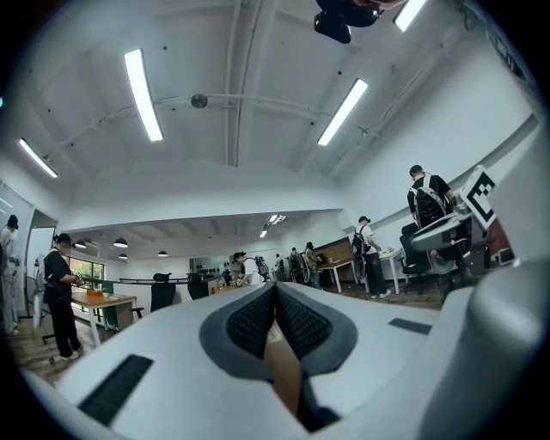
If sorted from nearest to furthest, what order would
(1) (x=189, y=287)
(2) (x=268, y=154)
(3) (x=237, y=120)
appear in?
(1) (x=189, y=287) < (3) (x=237, y=120) < (2) (x=268, y=154)

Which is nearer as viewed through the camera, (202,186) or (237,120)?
(237,120)

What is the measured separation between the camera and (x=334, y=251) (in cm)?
407.0

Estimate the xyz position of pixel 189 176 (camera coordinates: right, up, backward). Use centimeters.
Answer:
(-179.9, 92.0, -242.5)

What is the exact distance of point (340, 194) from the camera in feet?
11.19

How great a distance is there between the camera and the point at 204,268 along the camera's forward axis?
502.4 centimetres

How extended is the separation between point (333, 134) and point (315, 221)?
3426 mm

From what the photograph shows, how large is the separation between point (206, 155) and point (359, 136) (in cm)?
333.7

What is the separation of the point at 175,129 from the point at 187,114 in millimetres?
401

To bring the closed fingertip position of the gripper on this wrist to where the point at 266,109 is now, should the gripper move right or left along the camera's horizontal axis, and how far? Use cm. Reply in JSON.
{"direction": "left", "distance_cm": 12.7}

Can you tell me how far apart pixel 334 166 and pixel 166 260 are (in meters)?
7.74

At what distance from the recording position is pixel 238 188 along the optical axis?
2647mm

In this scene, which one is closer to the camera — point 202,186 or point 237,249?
point 202,186

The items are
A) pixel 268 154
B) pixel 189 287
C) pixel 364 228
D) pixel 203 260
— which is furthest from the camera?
pixel 203 260

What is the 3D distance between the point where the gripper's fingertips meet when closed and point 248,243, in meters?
5.98

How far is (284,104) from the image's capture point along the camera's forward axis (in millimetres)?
1779

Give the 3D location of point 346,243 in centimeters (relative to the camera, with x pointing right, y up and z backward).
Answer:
(219.0, -72.5, -357.6)

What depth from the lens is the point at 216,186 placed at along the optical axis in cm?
252.6

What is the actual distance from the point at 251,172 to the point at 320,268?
337.2cm

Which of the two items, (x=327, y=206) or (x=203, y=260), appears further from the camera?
(x=203, y=260)

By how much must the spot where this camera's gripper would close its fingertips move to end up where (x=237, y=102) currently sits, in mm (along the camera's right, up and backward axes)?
(-575, 1892, -1484)

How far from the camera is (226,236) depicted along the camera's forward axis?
5.86m

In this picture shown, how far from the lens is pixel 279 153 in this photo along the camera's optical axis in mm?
2873

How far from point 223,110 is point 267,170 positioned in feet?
5.26

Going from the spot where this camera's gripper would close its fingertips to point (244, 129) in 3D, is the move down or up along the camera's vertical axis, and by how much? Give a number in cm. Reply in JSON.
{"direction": "up", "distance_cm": 167.8}

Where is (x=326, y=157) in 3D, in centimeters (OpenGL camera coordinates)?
(132.3, 156.8, -298.1)

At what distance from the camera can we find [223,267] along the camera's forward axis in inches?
207.42
